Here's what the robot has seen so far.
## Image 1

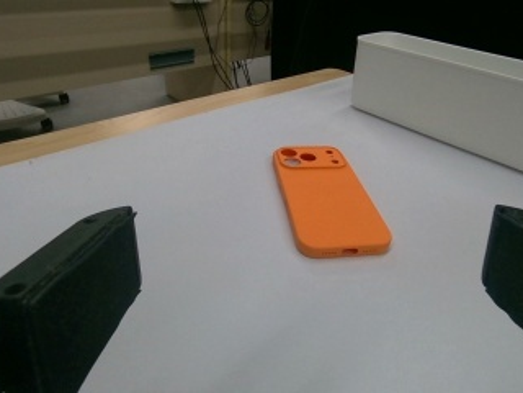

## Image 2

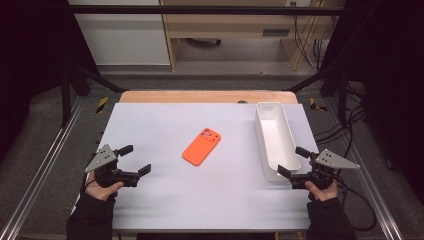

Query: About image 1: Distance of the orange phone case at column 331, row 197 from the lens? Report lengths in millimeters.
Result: 308
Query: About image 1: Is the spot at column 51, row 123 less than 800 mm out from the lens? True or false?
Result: False
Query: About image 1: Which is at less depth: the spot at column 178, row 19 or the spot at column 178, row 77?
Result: spot at column 178, row 19
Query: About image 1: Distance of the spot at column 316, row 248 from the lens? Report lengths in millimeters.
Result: 258
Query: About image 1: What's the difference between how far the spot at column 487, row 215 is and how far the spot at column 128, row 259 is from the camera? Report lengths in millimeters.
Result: 231
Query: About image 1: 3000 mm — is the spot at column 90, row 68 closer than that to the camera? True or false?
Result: True
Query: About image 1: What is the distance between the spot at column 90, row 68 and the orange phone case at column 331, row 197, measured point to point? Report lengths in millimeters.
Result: 1344
